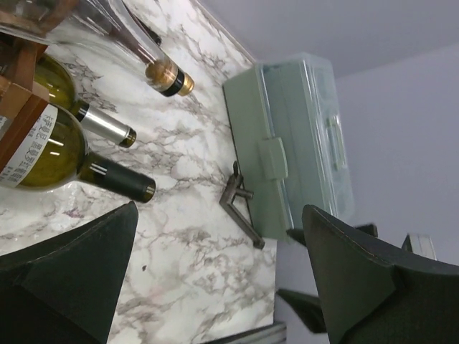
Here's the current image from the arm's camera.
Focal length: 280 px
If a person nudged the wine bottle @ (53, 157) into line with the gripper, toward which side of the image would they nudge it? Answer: Right
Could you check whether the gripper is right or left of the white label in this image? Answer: Right
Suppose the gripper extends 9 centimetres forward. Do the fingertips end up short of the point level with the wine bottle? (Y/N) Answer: N
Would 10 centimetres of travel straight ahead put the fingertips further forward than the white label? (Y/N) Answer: Y
